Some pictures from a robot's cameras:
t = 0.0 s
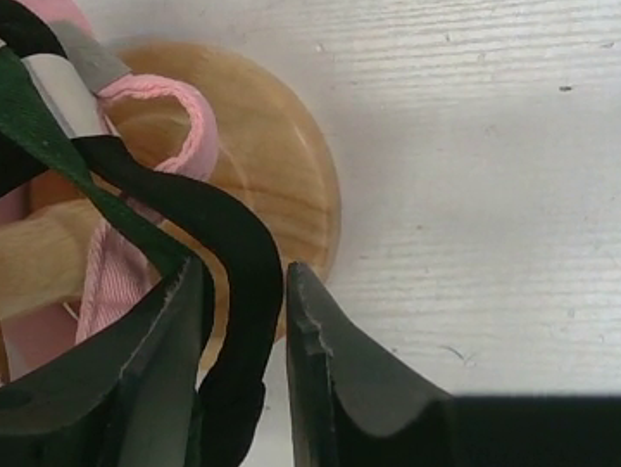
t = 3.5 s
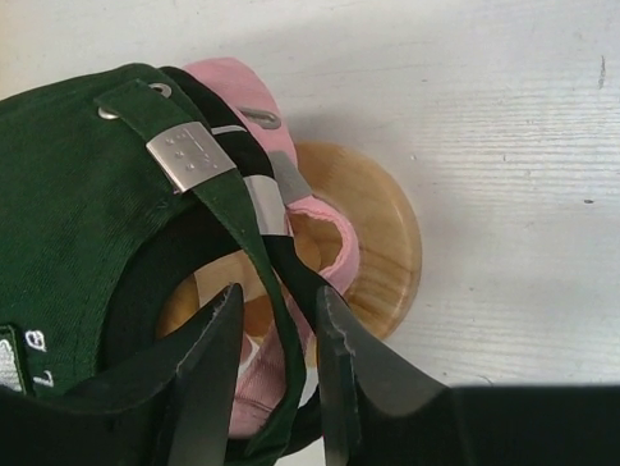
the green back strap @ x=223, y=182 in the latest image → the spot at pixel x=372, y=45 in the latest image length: 22.6 cm
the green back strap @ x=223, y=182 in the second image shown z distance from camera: 14.3 cm
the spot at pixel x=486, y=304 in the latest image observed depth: 30.9 cm
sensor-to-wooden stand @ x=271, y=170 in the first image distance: 29.3 cm
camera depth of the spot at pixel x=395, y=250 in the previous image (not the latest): 30.6 cm
